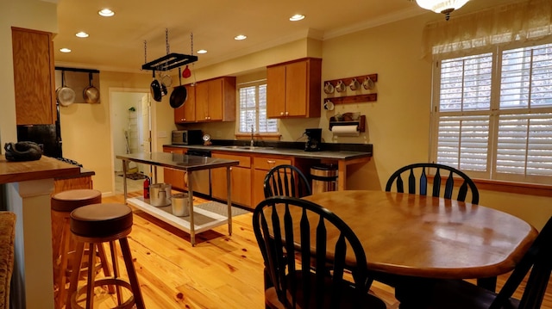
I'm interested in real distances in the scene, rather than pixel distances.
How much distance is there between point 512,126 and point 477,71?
0.55 m

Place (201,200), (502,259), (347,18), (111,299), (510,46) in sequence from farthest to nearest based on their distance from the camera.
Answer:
(201,200) → (347,18) → (510,46) → (111,299) → (502,259)

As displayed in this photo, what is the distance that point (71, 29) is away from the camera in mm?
3494

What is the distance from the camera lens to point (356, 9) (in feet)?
10.0

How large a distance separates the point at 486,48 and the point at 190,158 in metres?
3.08

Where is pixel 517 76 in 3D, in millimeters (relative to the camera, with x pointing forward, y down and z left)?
(2547, -633, -1944)

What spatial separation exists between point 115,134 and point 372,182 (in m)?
6.75

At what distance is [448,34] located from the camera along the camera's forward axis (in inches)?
113

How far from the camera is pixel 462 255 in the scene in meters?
1.08

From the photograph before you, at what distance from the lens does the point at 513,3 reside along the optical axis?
8.27 ft

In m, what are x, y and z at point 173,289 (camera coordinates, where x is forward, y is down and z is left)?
(2.30, 0.99, 0.74)

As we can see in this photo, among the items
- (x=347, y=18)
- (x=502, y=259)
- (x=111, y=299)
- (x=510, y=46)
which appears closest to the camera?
(x=502, y=259)

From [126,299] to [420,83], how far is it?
3109 millimetres

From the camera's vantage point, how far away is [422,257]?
3.49 feet

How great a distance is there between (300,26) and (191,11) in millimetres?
1209

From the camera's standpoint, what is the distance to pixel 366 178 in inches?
142

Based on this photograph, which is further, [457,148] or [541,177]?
[457,148]

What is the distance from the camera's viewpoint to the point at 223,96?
5.24 meters

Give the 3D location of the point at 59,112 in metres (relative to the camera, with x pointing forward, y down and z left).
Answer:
(5.02, -0.67, 3.45)

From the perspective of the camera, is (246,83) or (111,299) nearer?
(111,299)

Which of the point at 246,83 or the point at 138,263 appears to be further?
the point at 246,83

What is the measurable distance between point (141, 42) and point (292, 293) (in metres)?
3.96

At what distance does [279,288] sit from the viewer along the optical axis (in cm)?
124
